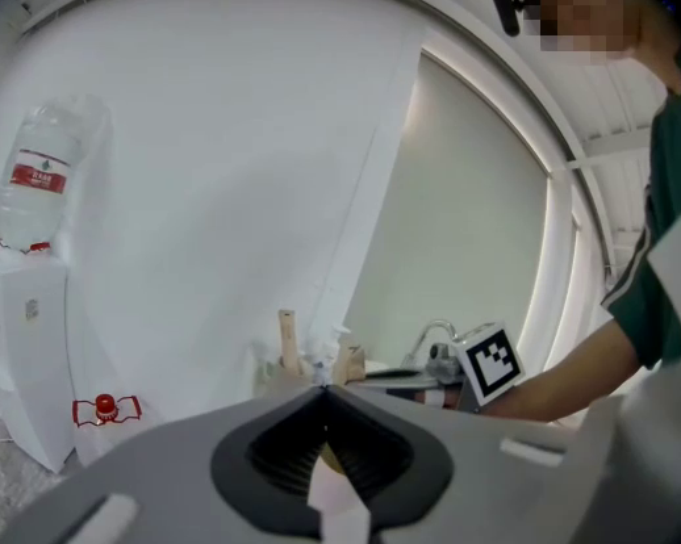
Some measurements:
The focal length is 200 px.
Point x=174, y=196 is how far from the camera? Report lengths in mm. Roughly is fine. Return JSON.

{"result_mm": 439}

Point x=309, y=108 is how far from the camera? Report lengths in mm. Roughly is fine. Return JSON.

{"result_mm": 543}

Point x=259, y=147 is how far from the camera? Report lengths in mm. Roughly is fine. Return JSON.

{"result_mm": 506}

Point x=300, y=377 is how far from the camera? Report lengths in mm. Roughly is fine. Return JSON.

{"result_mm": 348}

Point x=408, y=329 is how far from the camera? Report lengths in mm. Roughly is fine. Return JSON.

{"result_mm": 839}

